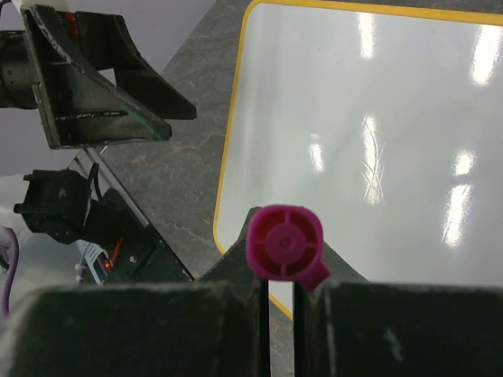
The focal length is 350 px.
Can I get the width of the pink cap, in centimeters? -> 1.5 cm.
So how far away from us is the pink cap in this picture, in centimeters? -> 7.2 cm.
